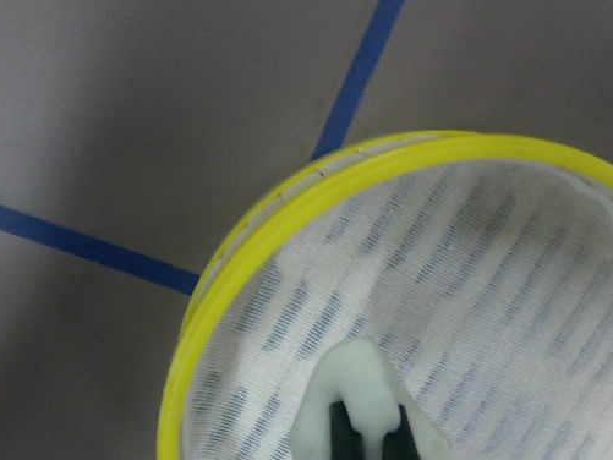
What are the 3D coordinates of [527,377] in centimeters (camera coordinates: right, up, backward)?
(10.0, -6.6, -25.1)

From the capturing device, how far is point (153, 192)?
9.29 inches

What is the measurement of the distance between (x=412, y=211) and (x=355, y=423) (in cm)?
10.1

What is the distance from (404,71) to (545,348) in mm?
137

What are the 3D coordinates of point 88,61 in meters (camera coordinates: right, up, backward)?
(-0.085, 0.065, -0.223)

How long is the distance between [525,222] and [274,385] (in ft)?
0.404

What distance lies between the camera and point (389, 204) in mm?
220

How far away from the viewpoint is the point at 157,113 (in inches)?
9.04

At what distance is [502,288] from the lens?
0.241 meters

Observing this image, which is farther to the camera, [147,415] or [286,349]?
[147,415]

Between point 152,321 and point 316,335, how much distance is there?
0.073 m

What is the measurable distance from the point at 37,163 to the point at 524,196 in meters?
0.196

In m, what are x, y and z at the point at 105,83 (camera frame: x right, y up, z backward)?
(-0.079, 0.057, -0.225)

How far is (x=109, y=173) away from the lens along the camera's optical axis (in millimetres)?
232

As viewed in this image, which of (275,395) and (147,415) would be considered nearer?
(275,395)

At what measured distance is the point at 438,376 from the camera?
0.246 m

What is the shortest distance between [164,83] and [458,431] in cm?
19.6

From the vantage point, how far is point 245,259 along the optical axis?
179mm

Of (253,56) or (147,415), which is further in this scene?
(147,415)

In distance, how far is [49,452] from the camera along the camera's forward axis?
0.254 metres

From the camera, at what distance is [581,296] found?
0.799ft
